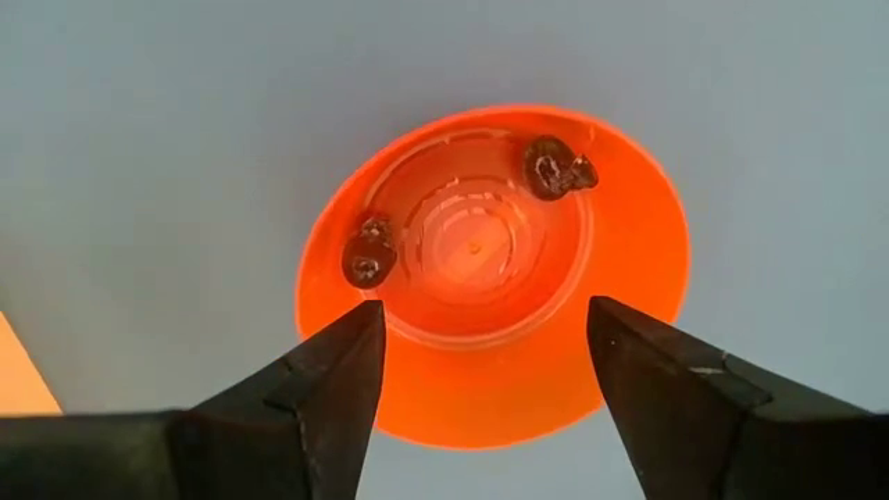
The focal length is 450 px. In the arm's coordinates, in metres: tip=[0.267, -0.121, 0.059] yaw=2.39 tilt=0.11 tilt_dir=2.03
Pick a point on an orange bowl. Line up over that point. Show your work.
Orange bowl: at (495, 264)
Spot straight below the gripper: (453, 232)
Offset right in the image ~ 0.017 m
Offset up in the image ~ -0.013 m
Image right, in the arm's axes = (cos(yaw), sin(yaw)) = (cos(2.39), sin(2.39)) = (-0.731, 0.683)
Image up, in the arm's axes = (-sin(yaw), cos(yaw)) = (-0.683, -0.731)
Move = offset right * image right + offset up * image up = 0.017 * (-0.731, 0.683) + (-0.013) * (-0.683, -0.731) = (-0.004, 0.021) m
Target = tip + move = (0.267, -0.121) + (-0.004, 0.021) = (0.263, -0.100) m
Length of the move = sqrt((-0.004)**2 + 0.021**2) = 0.021 m
Lined up before the move (within 0.02 m)? 0.021 >= 0.02, so no
